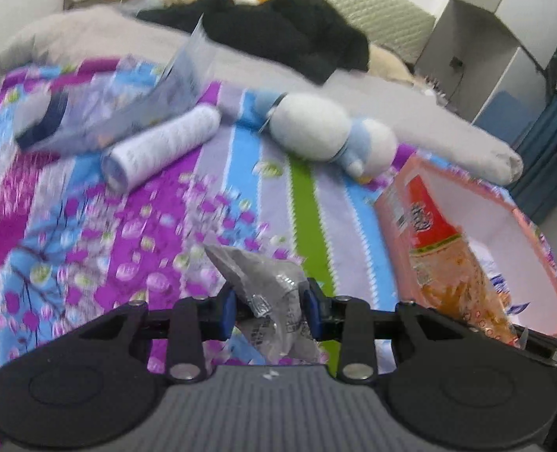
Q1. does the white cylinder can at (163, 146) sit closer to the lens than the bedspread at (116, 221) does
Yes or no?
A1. no

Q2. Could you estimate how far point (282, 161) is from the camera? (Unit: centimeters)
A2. 48.0

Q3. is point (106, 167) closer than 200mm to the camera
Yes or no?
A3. no

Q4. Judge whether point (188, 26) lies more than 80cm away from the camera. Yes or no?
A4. no

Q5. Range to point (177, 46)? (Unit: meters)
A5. 0.527

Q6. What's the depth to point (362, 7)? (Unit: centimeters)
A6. 144.6

